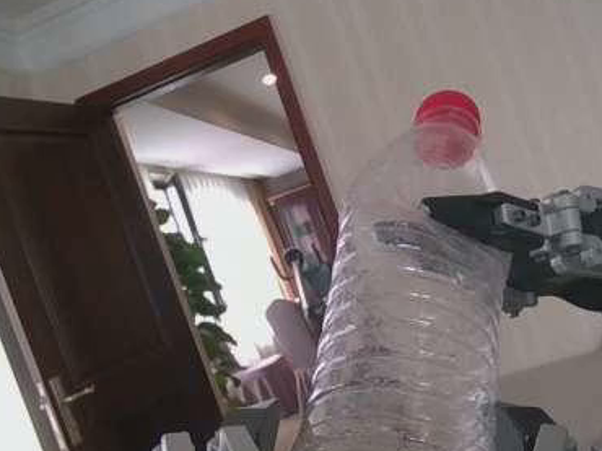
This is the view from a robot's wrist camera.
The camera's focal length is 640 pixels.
Estimate the real-world distance between the spot at <332, 61> and the spot at <596, 51>. In m, please.
about 1.0 meters

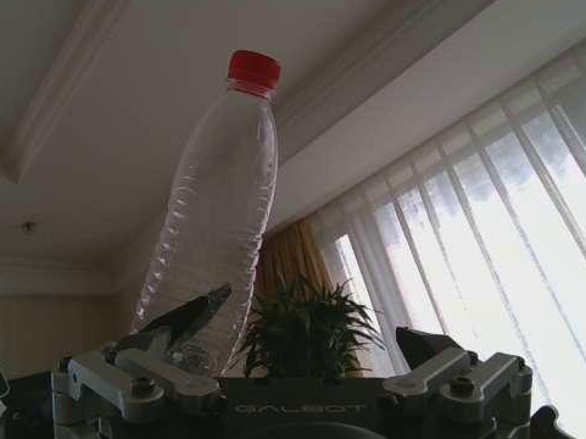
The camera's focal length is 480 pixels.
Estimate the real-world distance between the bottle at <219, 200> and the spot at <94, 254>. In m, please.
about 3.3 meters

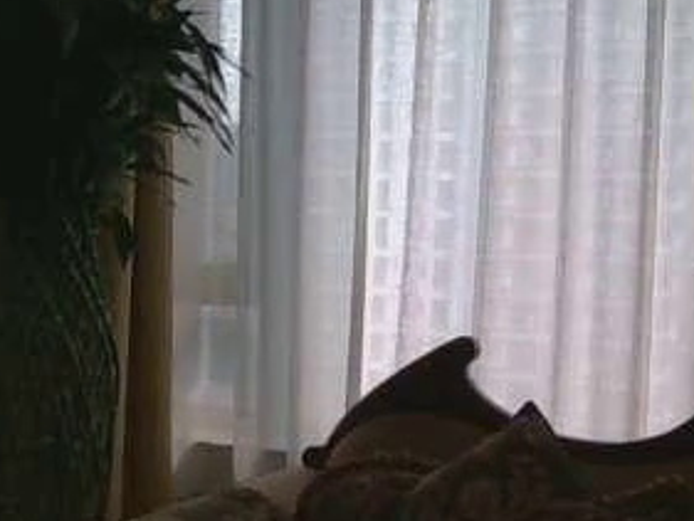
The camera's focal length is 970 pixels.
Estimate the real-world distance between the spot at <621, 295> and the spot at <65, 492>. In m, please.
about 1.4 meters

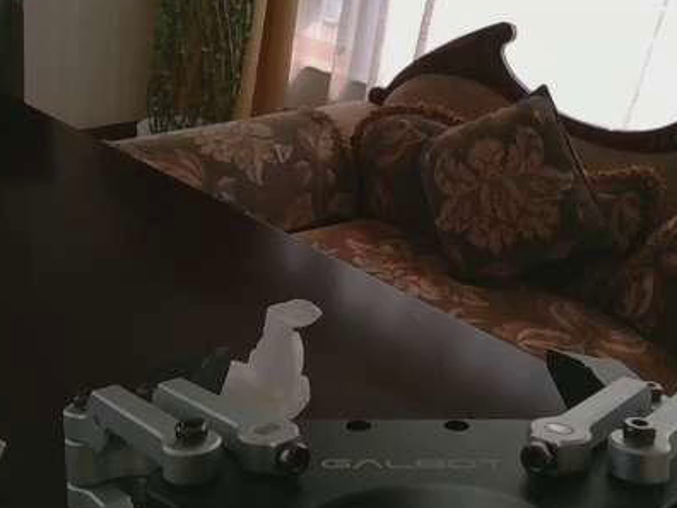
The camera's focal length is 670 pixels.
Estimate the real-world distance between the taller scrap at <272, 366> and the spot at <4, 77>. In m, please.
about 2.6 meters

